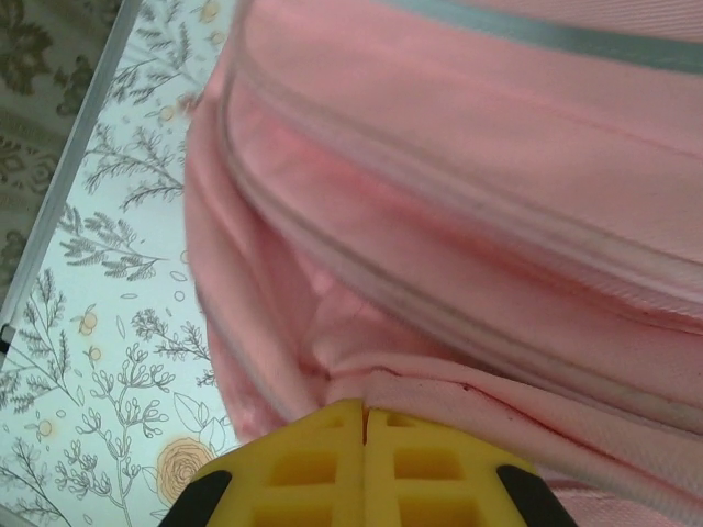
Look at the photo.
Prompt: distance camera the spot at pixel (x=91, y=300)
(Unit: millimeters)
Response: Close to 257 millimeters.

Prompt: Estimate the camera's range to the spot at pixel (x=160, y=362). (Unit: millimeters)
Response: Maybe 244 millimeters.

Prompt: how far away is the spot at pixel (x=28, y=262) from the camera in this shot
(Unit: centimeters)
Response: Roughly 27.0 centimeters.

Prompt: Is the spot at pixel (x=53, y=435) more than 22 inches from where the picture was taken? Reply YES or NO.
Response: NO.

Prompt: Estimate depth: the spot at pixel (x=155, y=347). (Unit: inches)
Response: The depth is 9.7 inches.

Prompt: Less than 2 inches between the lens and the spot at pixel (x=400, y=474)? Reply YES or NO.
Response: NO.

